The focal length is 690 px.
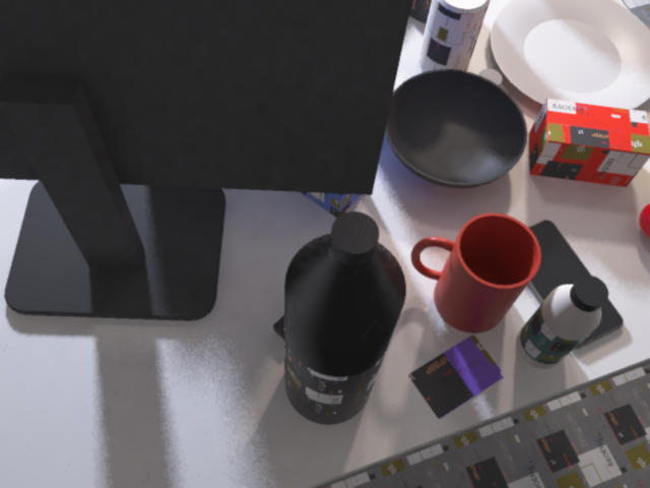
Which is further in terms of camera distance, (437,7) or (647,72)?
(647,72)

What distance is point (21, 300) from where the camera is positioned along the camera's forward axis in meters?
0.718

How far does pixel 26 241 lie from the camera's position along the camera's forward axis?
750 mm

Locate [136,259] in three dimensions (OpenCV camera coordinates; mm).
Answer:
(-196, 16, 723)

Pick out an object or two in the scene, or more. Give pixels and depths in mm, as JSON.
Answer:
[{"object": "bowl", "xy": [455, 128], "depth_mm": 860}, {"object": "plate", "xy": [574, 51], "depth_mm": 932}, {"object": "bottle", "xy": [562, 322], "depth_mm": 634}, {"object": "card", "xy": [456, 376], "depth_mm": 713}]

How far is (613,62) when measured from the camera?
36.47 inches

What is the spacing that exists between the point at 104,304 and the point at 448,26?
19.75 inches

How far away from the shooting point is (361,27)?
0.468 meters

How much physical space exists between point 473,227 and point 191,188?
32.2 cm

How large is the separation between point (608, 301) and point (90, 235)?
54.7cm

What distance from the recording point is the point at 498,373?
0.716 m

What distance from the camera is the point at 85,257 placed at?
0.721 meters

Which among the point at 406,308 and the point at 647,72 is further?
the point at 647,72

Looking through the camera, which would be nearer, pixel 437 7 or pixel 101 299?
pixel 101 299

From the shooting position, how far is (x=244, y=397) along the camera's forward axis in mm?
692

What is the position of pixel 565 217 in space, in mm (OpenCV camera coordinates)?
(281, -32, 812)

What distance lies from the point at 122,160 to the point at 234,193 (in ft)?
0.681

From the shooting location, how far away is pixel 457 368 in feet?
2.351
